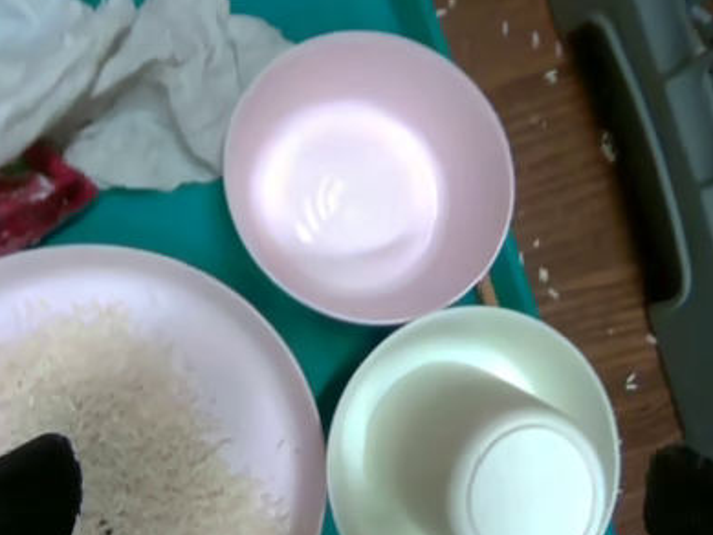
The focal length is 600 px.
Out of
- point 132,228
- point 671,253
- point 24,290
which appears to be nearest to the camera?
point 24,290

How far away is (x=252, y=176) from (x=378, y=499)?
0.134 meters

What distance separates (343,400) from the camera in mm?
226

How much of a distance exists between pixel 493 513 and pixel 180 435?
132mm

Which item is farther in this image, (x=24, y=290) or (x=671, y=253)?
(x=671, y=253)

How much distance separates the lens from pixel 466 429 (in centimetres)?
19.7

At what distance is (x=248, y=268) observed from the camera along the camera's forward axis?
0.267 meters

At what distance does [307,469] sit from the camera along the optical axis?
0.251 metres

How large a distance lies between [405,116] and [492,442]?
147 millimetres

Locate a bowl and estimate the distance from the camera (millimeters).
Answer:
(407, 393), 226 millimeters

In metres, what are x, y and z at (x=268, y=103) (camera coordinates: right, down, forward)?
(-0.035, -0.065, 0.235)

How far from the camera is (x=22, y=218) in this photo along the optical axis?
228 millimetres

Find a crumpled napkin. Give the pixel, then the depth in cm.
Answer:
(52, 76), 21.1 cm

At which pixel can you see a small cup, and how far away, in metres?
[528, 495], 0.190 metres

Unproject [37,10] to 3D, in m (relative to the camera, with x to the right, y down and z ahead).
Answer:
(-0.136, -0.110, 0.251)

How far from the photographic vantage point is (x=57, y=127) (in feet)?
0.744

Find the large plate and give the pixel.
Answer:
[52,422]

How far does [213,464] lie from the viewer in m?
0.252

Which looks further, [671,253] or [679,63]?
[671,253]

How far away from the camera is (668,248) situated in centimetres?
29.1

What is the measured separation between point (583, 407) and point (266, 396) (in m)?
0.130
